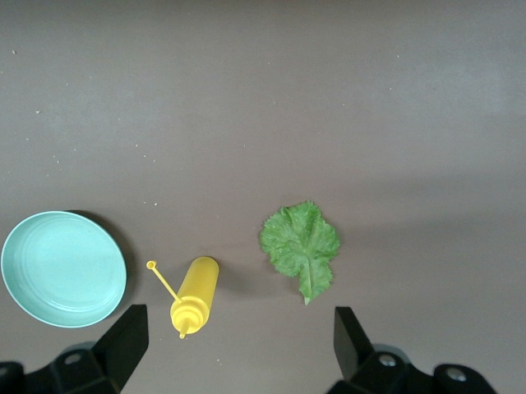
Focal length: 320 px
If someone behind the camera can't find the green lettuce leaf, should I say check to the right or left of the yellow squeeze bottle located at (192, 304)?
right
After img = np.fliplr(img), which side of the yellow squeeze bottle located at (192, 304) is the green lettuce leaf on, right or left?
left
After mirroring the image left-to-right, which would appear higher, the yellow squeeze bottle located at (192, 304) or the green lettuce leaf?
the green lettuce leaf
